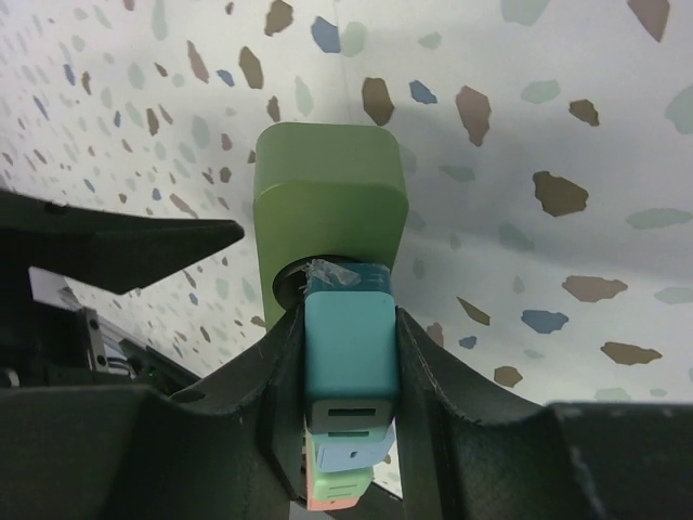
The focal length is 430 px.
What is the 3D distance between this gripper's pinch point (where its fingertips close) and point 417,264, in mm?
64

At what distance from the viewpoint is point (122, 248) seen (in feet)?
0.62

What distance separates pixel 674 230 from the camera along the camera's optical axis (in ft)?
0.43

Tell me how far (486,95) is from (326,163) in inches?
2.56

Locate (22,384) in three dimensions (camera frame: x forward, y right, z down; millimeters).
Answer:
(168, -133, 47)

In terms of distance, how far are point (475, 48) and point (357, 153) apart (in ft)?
0.19

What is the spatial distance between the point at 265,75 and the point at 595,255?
15.9cm

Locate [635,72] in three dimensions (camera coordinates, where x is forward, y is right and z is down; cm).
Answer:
(11.7, 7.8, -5.4)

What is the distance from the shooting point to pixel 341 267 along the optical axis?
0.13m

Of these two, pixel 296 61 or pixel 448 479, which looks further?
pixel 296 61

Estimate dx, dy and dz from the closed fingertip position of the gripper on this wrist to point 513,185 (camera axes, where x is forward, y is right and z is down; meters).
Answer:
(0.005, 0.059, -0.047)

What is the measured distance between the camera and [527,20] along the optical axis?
0.412ft

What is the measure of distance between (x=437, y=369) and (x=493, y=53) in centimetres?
10.5

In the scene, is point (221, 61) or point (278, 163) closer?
point (278, 163)

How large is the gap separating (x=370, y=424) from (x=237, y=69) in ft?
0.57

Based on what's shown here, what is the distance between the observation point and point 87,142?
13.75 inches

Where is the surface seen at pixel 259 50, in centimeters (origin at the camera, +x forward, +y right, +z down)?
(19.2, -4.3, -9.8)

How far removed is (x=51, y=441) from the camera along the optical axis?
0.03m

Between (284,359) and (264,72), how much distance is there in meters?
0.15

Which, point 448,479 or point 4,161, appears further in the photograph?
point 4,161

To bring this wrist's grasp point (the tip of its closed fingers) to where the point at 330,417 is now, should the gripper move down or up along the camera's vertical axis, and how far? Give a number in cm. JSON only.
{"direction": "down", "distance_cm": 2.6}

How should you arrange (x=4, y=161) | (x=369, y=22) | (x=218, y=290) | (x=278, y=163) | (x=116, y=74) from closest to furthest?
(x=278, y=163)
(x=369, y=22)
(x=116, y=74)
(x=218, y=290)
(x=4, y=161)

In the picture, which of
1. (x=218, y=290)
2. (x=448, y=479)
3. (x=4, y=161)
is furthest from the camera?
(x=4, y=161)

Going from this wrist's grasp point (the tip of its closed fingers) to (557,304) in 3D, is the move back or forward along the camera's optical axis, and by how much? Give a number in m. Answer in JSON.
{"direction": "forward", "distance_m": 0.019}

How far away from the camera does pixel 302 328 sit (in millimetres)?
124

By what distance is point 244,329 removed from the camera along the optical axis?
0.35 metres

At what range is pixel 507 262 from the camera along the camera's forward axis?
17.3 centimetres
